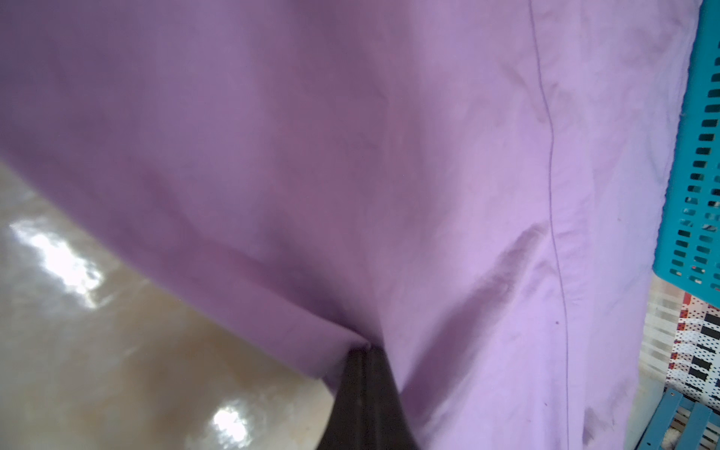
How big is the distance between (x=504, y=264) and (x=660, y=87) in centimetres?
17.5

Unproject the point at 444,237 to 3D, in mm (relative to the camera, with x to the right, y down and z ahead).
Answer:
(35, 6, 110)

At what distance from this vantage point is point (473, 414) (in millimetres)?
138

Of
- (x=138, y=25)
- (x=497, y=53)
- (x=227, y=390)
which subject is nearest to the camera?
(x=138, y=25)

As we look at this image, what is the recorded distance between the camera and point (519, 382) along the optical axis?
0.510 ft

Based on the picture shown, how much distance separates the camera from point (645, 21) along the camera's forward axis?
0.460 feet

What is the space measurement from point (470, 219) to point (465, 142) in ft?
0.10

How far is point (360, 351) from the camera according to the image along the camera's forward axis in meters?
0.09

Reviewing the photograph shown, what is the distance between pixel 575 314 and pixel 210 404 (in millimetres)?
218

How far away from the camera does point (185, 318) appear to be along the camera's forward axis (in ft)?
0.23

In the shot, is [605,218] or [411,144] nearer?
[411,144]

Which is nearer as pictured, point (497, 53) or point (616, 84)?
point (497, 53)

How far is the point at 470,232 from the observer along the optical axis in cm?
11.5

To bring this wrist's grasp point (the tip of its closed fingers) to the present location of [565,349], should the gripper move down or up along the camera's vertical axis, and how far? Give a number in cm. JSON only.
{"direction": "down", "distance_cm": 3.4}

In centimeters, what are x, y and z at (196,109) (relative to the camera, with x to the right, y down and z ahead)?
(-4.2, -2.7, 6.4)

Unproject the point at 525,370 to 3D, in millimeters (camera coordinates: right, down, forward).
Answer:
(100, 86, 156)

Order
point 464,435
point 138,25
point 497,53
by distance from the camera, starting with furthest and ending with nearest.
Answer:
point 464,435 → point 497,53 → point 138,25

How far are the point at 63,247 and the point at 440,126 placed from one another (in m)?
0.11

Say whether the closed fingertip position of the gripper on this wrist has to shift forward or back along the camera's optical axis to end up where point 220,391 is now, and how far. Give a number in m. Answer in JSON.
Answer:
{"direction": "back", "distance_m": 0.020}

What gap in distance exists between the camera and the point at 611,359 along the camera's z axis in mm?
259

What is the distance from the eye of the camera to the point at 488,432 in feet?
0.48

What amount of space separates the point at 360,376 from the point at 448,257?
0.06m

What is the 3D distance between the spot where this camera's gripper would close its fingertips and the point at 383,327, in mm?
17

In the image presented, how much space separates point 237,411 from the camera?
0.08 meters

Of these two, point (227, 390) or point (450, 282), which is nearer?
point (227, 390)

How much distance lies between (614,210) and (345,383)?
22.1 centimetres

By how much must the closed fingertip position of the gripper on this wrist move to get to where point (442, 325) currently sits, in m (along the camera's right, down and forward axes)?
(0.038, -0.004, 0.025)
